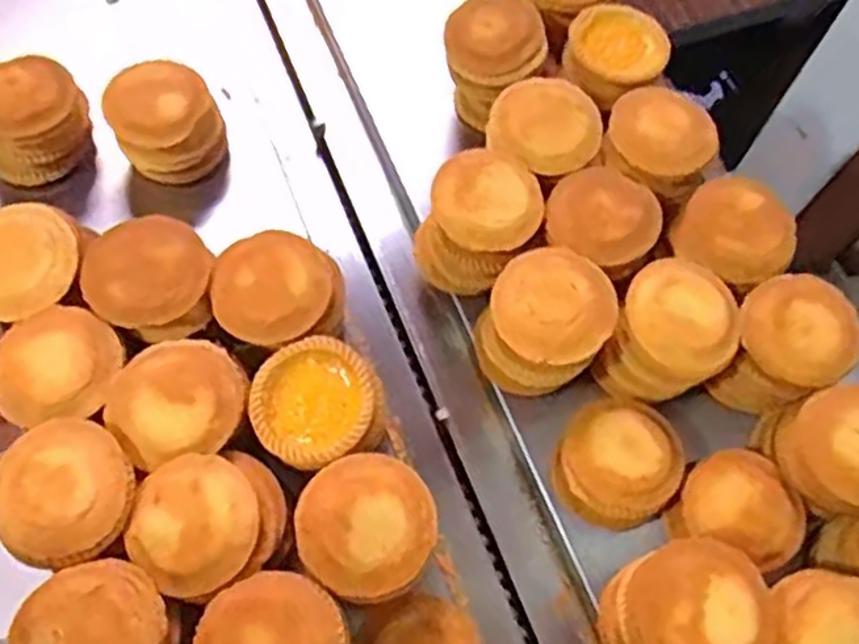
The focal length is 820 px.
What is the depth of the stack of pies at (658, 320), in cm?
52.0
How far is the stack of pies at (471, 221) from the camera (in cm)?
54.7
